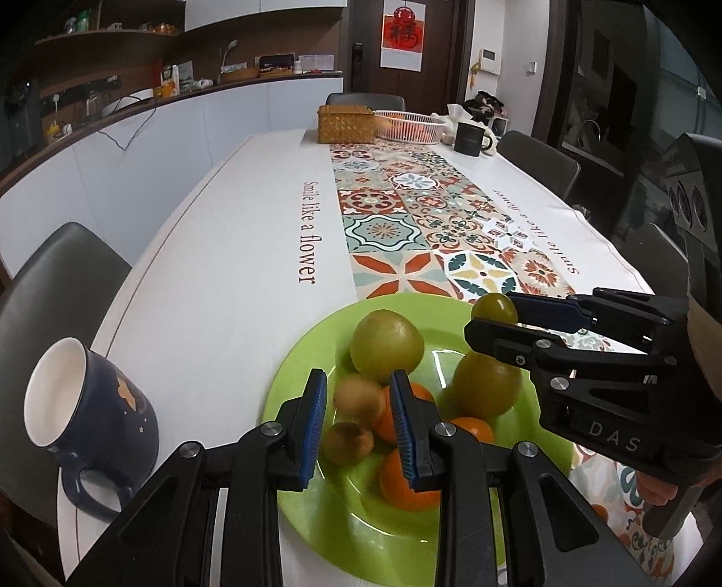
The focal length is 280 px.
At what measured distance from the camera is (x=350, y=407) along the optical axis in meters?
0.157

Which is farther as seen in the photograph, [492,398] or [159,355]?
[159,355]

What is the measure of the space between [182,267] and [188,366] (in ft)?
0.491

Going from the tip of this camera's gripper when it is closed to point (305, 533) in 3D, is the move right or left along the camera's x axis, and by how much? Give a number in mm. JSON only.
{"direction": "left", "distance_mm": 27}

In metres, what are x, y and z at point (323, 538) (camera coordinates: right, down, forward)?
(-0.018, 0.122, 0.108)

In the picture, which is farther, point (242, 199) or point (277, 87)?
point (277, 87)

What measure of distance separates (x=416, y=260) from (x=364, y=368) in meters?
0.173

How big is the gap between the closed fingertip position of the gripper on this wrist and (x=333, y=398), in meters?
0.051

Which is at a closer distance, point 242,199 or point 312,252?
point 312,252

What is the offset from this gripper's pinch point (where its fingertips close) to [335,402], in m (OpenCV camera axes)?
(-0.014, 0.026, 0.039)

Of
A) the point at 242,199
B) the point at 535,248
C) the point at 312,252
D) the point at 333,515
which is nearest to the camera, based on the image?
the point at 333,515

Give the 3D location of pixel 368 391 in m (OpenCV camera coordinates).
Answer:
(0.006, 0.051, 0.162)

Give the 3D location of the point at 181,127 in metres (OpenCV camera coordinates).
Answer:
(-0.915, -0.934, 0.995)

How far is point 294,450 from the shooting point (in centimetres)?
7.2

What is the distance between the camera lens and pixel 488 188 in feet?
1.656

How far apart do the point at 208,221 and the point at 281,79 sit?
5.149 feet

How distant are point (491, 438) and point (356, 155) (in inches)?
24.98

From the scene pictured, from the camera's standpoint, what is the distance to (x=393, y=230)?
34.8cm

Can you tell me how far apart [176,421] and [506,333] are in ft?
0.737

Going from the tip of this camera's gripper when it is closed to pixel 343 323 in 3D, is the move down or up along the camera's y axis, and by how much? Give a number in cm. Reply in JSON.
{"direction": "up", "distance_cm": 2.2}

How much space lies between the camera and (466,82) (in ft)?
4.947

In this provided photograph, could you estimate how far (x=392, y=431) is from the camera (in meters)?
0.142

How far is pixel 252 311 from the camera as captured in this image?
0.796 feet

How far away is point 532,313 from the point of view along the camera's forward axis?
14.0 centimetres

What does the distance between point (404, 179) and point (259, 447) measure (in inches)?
20.30

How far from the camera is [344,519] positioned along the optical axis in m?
0.120

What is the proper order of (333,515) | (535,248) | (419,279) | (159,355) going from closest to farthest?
(333,515), (159,355), (419,279), (535,248)
